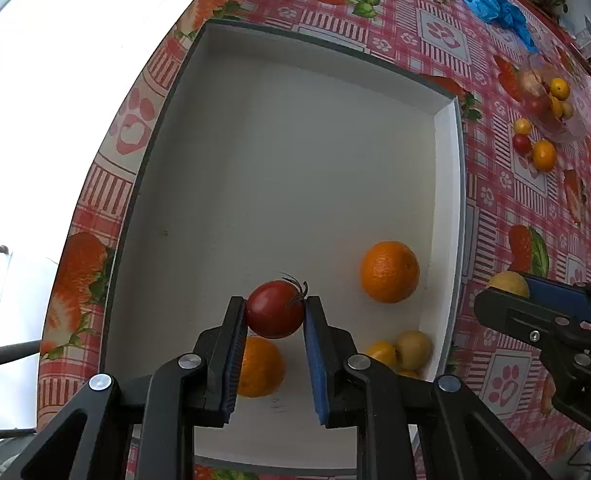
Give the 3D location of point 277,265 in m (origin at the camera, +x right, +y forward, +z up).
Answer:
(-0.012, 0.198, -0.017)

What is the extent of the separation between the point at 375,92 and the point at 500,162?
0.521 ft

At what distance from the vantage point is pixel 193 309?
0.184 m

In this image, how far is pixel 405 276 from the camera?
177 mm

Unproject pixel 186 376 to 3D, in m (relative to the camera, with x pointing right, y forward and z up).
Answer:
(-0.030, 0.073, -0.039)

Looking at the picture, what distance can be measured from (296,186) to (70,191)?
730 millimetres

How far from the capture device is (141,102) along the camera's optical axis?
6.89 inches

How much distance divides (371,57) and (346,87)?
0.123 feet

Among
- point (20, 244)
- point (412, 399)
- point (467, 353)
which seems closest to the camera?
point (412, 399)

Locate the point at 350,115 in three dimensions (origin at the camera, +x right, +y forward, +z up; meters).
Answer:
(0.046, 0.223, 0.100)

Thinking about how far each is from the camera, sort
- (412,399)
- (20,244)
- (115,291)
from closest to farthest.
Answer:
1. (412,399)
2. (115,291)
3. (20,244)

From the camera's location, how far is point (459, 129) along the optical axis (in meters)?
0.206

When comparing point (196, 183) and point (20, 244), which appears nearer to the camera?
point (196, 183)

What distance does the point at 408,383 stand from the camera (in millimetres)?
78

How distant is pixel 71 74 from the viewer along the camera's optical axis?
63.4 centimetres

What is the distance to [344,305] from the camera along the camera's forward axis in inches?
7.97

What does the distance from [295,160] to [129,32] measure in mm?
965

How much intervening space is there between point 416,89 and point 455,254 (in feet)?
0.457

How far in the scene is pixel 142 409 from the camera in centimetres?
6.3

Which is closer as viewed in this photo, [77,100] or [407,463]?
[407,463]

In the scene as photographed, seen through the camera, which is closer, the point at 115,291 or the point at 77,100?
the point at 115,291

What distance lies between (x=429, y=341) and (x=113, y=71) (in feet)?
3.272

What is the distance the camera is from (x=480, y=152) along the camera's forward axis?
0.821 ft
